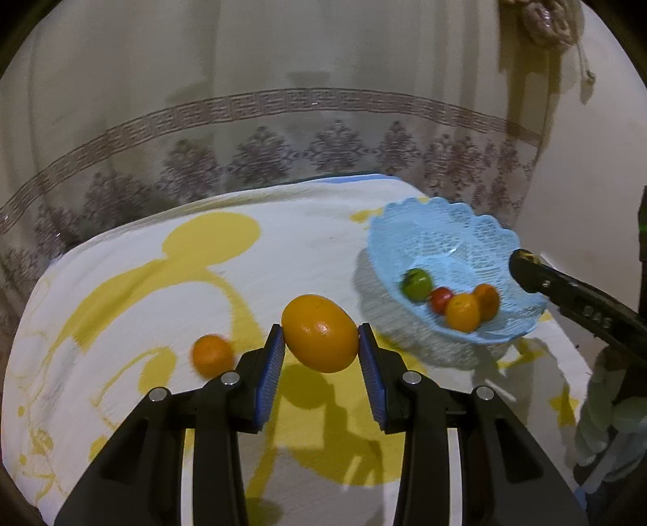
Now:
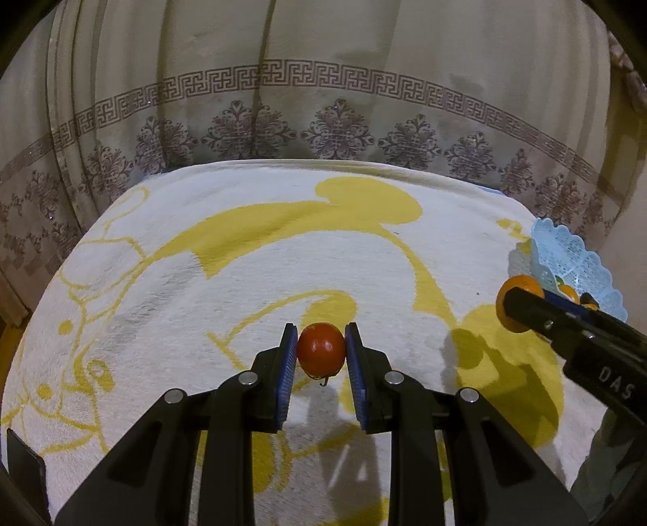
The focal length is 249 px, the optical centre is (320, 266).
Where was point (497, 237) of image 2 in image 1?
[345, 237]
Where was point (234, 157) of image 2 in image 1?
[111, 224]
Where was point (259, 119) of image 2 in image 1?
[117, 185]
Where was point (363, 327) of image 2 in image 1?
[179, 378]
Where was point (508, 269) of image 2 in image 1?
[354, 274]
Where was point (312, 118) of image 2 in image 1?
[161, 168]
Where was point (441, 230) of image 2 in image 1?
[275, 251]
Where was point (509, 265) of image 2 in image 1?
[356, 268]
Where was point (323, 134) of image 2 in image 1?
[176, 178]
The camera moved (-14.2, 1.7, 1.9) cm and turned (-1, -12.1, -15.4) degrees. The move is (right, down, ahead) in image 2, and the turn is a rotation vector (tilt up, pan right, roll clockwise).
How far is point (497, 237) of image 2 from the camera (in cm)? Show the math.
In image 1: (345, 237)
Lens distortion: too large to triangulate
Depth by eye ≈ 28.9 cm
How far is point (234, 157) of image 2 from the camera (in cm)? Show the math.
In image 1: (111, 224)
Lens distortion: too large to triangulate
Depth by eye ≈ 44.2 cm
